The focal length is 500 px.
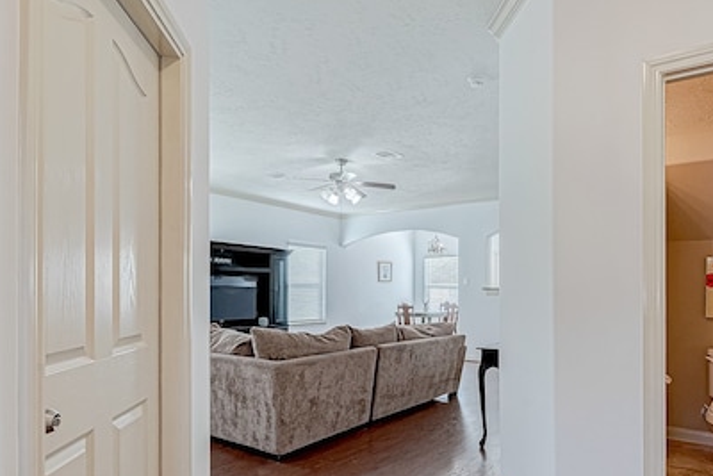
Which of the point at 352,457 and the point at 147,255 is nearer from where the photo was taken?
the point at 147,255

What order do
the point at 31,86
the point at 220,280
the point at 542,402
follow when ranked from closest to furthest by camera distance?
the point at 31,86 → the point at 542,402 → the point at 220,280

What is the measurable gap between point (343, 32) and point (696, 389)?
3386mm

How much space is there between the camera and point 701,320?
10.6 feet

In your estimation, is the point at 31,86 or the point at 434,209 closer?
the point at 31,86

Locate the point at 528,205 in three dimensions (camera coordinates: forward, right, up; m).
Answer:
(2.32, 0.84, 0.15)

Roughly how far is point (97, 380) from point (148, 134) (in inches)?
31.1

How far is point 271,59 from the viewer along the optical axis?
3.33 m

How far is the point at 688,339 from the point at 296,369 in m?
2.83

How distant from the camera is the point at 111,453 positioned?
1.44 m

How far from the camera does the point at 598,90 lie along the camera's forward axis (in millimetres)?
1961

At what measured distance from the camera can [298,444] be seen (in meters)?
3.40

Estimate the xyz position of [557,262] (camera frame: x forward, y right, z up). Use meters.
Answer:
(2.02, 0.87, -0.11)

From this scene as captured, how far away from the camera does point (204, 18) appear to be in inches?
84.1

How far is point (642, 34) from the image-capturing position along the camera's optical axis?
6.13ft

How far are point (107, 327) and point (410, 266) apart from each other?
9.79 metres

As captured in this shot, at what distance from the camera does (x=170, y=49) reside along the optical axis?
180 centimetres

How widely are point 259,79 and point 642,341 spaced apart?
2.96 metres

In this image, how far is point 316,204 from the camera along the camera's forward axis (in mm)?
8443

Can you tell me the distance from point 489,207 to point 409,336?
12.2 ft

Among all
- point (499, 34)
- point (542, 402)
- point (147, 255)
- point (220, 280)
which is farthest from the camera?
point (220, 280)

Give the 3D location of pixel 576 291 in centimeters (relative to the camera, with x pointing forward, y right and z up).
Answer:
(194, 92, -22)
